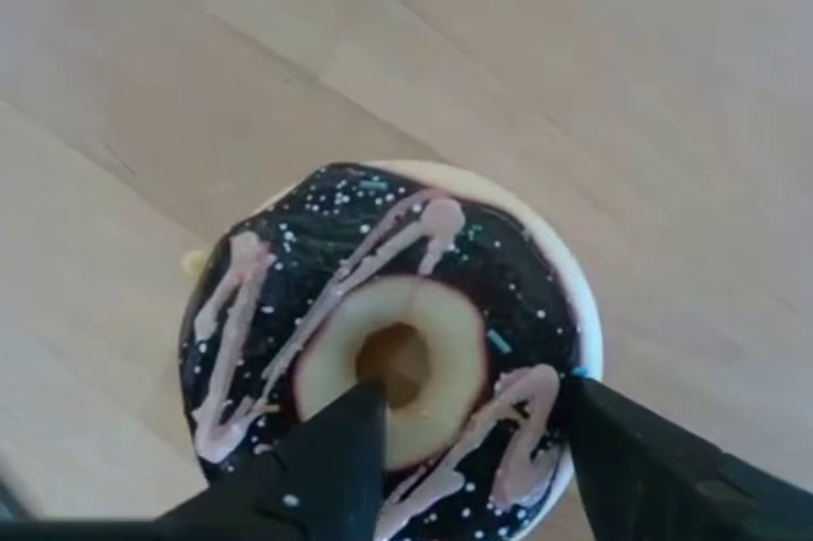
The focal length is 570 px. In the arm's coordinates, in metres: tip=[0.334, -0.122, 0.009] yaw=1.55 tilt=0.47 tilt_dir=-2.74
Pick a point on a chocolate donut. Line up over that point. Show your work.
Chocolate donut: pixel (380, 335)
Going straight down, the gripper lands at: (486, 415)
Offset right in the picture ≈ -0.019 m
Offset up in the picture ≈ 0.016 m
Picture right, in the arm's axes = (cos(yaw), sin(yaw)) = (cos(1.55), sin(1.55)) = (0.021, 1.000)
Picture up, in the arm's axes = (-sin(yaw), cos(yaw)) = (-1.000, 0.021)
Move = offset right × picture right + offset up × picture up = -0.019 × (0.021, 1.000) + 0.016 × (-1.000, 0.021) = (-0.016, -0.019) m
Target = tip + move = (0.334, -0.122) + (-0.016, -0.019) = (0.318, -0.141) m
Distance to move = √((-0.016)² + (-0.019)²) = 0.025 m
Lined up to begin with (within 0.02 m)? 0.025 ≥ 0.02, so no
